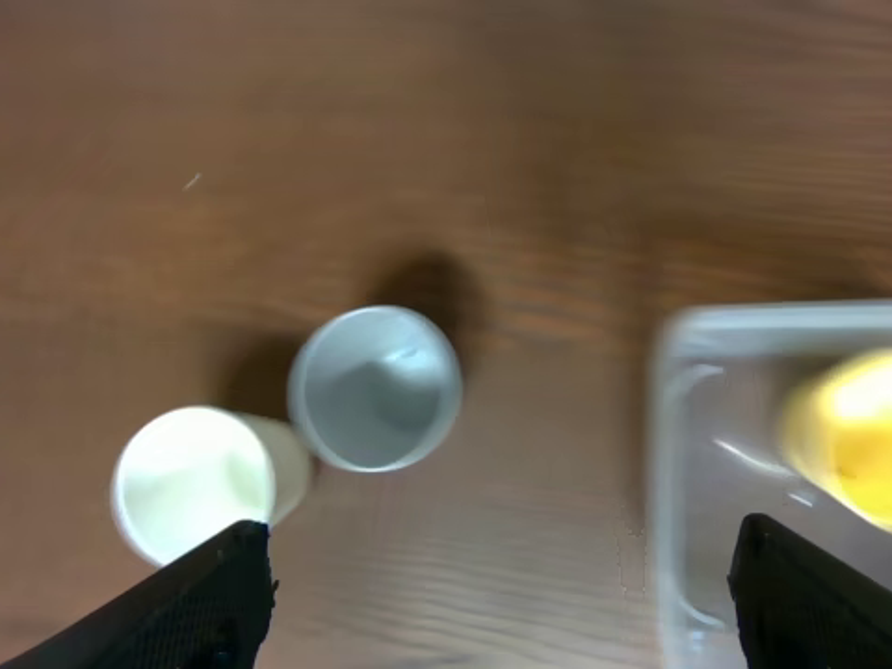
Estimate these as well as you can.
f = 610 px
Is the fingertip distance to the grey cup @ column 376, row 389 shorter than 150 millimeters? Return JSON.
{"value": false}
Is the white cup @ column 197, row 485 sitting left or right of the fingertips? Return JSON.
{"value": "left"}
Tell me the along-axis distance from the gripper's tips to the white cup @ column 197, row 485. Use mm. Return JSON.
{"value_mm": 169}
